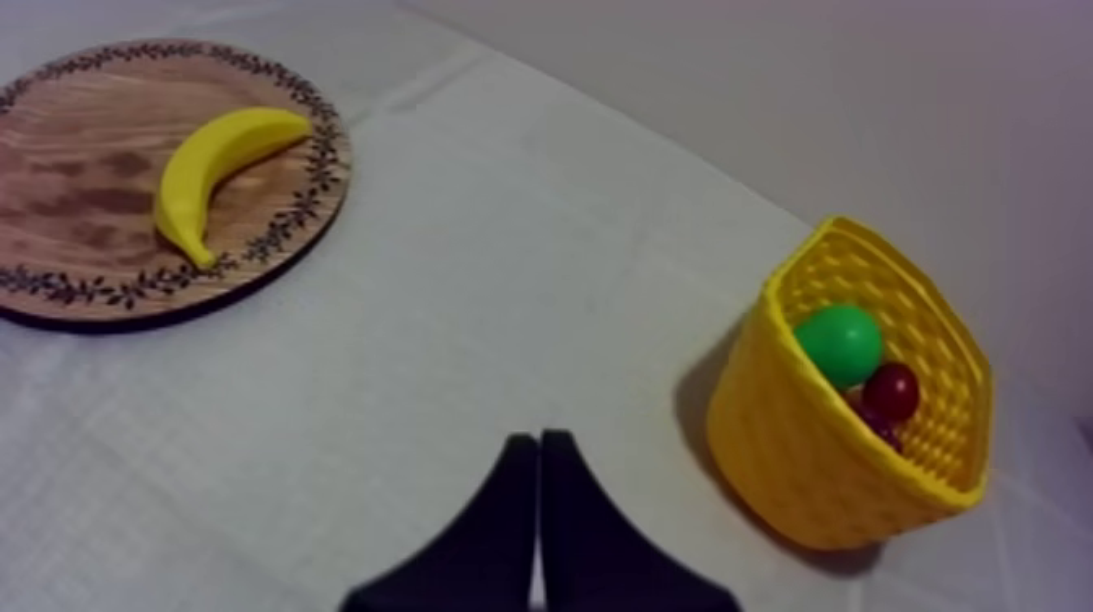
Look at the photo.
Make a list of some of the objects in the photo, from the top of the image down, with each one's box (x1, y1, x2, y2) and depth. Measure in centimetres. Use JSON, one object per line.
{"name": "round wooden board", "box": [0, 39, 350, 332], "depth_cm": 32.9}
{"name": "yellow banana", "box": [155, 107, 311, 269], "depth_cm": 34.4}
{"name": "yellow woven basket", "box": [708, 218, 992, 550], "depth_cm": 30.5}
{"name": "green ball", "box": [794, 304, 883, 389], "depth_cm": 42.2}
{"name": "dark red fruit", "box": [862, 363, 919, 423], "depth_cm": 40.9}

